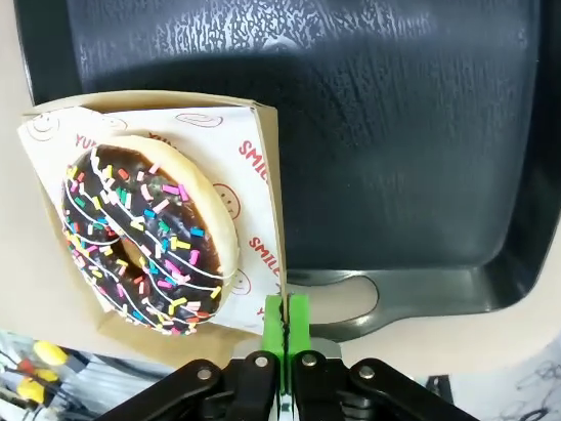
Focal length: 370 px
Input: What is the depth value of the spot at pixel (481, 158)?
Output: Approx. 180 mm
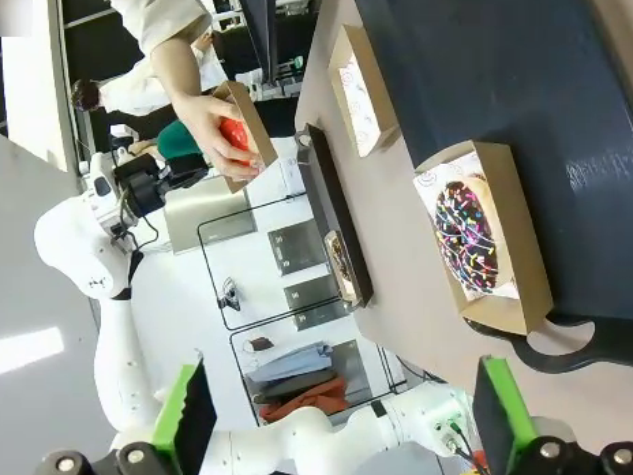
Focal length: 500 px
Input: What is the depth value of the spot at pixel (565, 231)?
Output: Approx. 299 mm
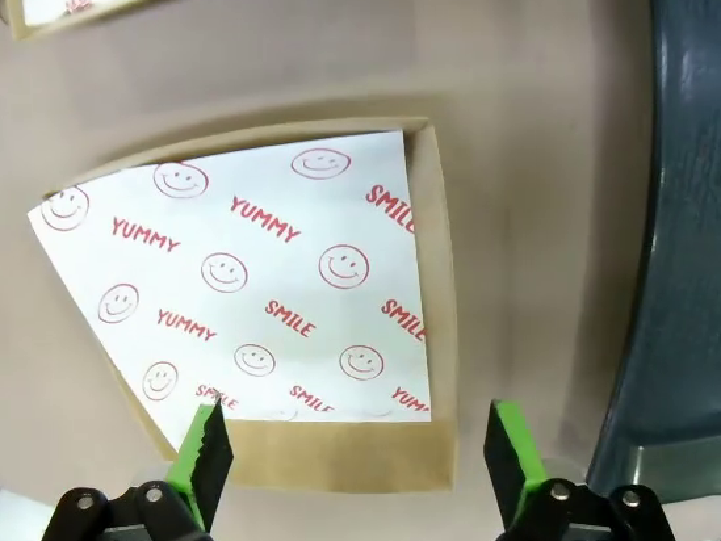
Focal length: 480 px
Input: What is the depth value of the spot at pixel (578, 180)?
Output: Approx. 142 mm
